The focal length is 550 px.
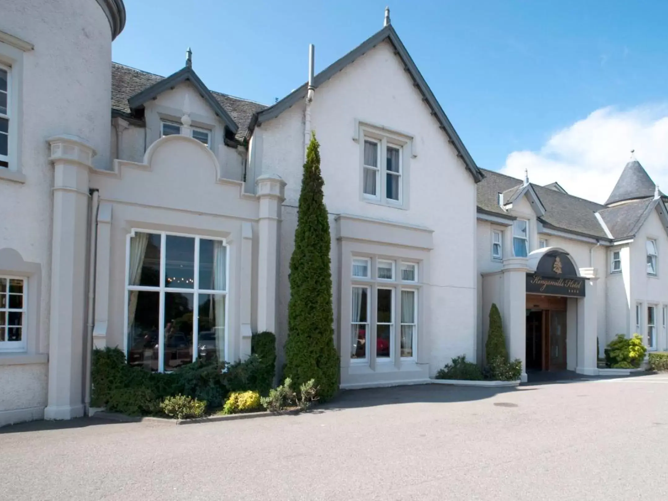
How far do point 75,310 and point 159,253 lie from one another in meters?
1.93

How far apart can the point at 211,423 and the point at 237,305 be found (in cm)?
288

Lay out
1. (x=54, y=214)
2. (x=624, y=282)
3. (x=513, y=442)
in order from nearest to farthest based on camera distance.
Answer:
1. (x=513, y=442)
2. (x=54, y=214)
3. (x=624, y=282)

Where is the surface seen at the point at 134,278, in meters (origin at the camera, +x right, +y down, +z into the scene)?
(-3.94, 0.56, 11.17)

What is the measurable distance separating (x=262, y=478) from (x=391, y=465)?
5.34 feet

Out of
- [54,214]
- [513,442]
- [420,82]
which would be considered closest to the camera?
[513,442]

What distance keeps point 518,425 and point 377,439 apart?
112 inches

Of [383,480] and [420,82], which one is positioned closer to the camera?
[383,480]

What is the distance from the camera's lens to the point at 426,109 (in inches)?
656

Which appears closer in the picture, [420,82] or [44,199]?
[44,199]

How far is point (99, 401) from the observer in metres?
10.3

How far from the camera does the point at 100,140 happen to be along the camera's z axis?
11622 millimetres

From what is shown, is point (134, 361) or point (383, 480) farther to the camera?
point (134, 361)

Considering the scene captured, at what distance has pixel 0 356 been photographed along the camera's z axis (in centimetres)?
960

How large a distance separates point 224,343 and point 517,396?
7.10 metres

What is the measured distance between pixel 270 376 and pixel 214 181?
433 centimetres

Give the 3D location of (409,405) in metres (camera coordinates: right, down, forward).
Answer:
(1.63, 3.33, 11.71)

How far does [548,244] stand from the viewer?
72.1 ft

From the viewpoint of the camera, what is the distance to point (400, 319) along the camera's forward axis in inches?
605

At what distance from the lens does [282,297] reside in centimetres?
1315

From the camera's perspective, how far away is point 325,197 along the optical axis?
564 inches

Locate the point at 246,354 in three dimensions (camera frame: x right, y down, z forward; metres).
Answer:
(-1.83, 2.18, 11.68)

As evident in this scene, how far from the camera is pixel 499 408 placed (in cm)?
1126
